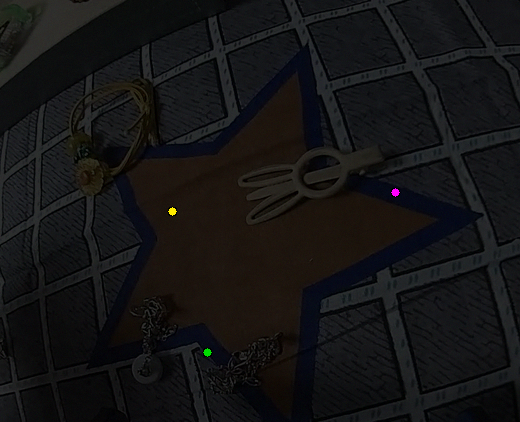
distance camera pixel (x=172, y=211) 15.8 centimetres.
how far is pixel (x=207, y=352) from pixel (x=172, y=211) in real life 6.0 centimetres.
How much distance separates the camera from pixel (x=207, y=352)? 13.7 centimetres.
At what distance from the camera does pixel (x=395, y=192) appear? 13.3 centimetres.
